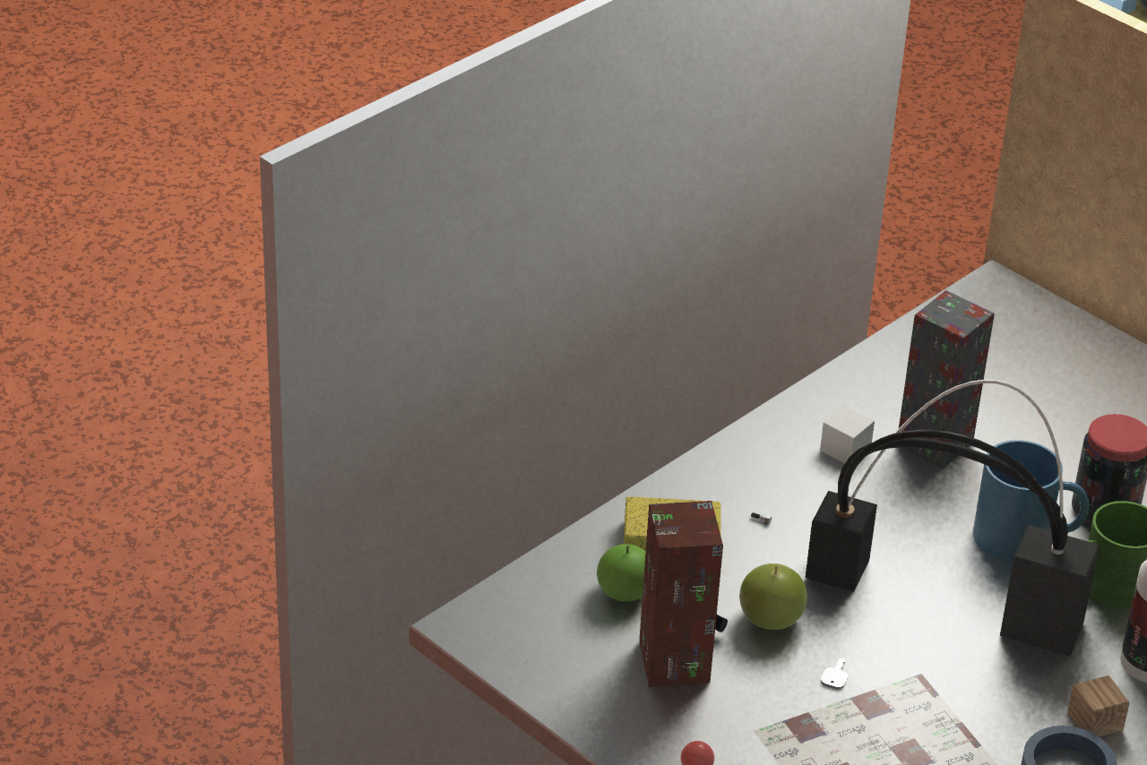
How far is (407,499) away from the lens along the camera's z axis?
325.9 cm

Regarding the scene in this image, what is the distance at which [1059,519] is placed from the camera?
2.945 m

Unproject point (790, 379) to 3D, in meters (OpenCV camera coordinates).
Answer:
(0.299, -0.004, 3.788)

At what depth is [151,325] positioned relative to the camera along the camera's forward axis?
4.638 meters

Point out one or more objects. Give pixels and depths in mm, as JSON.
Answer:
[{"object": "box", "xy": [944, 366], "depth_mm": 3191}, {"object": "block", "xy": [846, 434], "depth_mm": 3247}]

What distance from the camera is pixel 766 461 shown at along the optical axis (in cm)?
327.0

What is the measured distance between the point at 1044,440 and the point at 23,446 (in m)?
1.788

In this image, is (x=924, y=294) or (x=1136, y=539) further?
(x=924, y=294)

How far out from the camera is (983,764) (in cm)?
289.1

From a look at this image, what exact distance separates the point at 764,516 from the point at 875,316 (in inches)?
63.22

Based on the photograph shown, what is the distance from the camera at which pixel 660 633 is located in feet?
9.565

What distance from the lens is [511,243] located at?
3.169m

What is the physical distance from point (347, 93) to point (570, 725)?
2.527m

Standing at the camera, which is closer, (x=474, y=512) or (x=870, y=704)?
(x=870, y=704)

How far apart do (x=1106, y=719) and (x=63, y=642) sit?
1722 mm

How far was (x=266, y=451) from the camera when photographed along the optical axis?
439.1cm

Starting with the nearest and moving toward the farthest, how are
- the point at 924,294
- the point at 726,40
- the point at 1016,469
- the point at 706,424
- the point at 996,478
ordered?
the point at 1016,469
the point at 996,478
the point at 726,40
the point at 706,424
the point at 924,294

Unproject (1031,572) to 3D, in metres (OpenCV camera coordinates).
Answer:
(0.496, 0.206, 2.976)
